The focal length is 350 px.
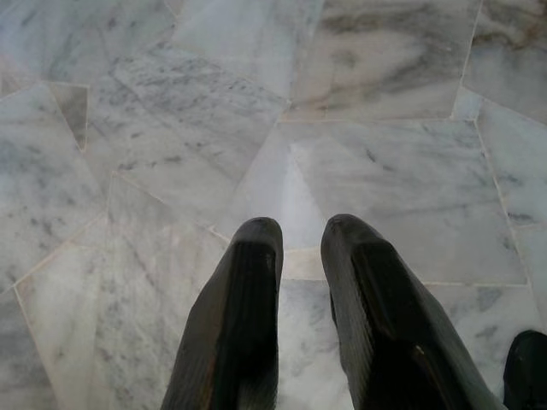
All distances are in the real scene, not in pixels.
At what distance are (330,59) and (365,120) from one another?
0.16 metres

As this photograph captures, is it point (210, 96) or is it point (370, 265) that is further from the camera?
point (210, 96)

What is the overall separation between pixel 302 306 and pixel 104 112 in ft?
2.02

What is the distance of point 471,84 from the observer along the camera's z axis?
68.7cm

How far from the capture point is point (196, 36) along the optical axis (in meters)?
0.79

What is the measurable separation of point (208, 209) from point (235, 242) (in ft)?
2.10

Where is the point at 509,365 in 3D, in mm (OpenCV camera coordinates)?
(407, 275, 606)

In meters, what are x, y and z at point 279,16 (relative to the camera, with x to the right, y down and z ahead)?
(0.007, -0.424, 0.763)

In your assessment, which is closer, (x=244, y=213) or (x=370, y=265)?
(x=370, y=265)

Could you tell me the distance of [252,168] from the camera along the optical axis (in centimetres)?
71.1

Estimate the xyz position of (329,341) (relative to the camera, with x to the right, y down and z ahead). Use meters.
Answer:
(0.097, 0.248, 0.644)

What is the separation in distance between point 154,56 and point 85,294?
21.66 inches

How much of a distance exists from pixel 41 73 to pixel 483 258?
42.12 inches

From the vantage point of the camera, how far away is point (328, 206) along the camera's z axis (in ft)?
2.24

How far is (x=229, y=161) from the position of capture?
0.72 meters

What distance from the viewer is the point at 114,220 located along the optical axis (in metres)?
0.74

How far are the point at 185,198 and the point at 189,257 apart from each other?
0.12 metres

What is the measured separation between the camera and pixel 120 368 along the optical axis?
700 mm

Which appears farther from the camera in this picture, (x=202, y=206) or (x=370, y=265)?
(x=202, y=206)

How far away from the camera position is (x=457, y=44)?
2.311 feet

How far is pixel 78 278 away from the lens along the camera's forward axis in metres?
0.74
